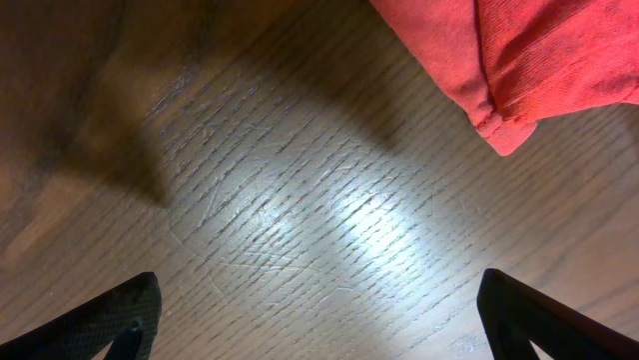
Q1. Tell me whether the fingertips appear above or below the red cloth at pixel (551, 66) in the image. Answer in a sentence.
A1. The fingertips appear below the red cloth at pixel (551, 66) in the image.

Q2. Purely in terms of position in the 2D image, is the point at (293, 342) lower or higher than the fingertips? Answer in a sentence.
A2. The point at (293, 342) is lower in the 2D image.

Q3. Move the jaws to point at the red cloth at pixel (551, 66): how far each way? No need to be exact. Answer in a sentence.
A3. Correction is 7 cm right and 6 cm up.

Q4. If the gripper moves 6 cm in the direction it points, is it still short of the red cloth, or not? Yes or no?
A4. No.

